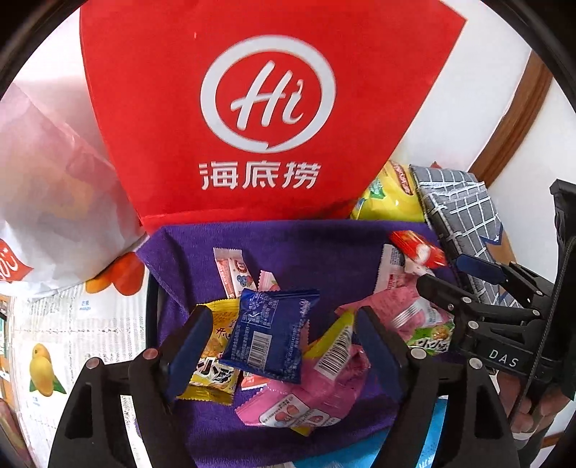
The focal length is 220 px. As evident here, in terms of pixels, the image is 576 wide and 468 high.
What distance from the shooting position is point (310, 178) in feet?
0.582

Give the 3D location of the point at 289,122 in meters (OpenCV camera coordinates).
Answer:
(0.004, -0.084, 0.128)

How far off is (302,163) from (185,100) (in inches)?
3.88

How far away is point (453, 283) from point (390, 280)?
0.101 meters

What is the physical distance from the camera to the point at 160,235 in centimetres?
17.7

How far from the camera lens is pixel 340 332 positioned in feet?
0.439

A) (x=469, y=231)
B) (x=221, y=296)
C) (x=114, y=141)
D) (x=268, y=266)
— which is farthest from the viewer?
(x=469, y=231)

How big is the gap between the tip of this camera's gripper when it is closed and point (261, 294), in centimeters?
2.2

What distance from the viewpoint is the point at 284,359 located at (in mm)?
120

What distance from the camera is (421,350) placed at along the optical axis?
69 millimetres

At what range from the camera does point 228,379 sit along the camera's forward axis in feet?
0.439

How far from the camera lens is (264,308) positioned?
13.5 cm

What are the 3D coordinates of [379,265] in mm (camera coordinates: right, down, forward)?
(110, 17, 238)

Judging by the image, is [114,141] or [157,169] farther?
[157,169]

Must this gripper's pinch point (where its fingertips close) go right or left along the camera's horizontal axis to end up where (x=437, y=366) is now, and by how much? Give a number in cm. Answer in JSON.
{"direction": "right", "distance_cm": 5.6}

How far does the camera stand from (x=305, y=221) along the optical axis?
21.8 cm

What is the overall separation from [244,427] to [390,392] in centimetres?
14.1

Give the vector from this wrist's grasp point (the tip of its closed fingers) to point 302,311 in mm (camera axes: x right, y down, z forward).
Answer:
(11, 3, 3)

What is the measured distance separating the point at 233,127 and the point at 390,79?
0.111 meters

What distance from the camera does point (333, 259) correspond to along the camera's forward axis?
235 mm

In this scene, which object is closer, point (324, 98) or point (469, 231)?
point (324, 98)

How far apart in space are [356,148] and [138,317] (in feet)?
0.805

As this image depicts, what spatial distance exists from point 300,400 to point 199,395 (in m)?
0.069

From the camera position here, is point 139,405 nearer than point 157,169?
Yes

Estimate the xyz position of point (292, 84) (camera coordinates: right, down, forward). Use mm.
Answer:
(5, -98, 104)

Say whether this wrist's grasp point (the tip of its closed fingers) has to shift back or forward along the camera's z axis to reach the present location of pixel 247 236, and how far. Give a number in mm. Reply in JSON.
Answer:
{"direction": "forward", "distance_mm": 77}

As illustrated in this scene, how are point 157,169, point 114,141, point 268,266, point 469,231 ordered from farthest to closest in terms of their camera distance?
point 469,231 > point 268,266 > point 157,169 > point 114,141
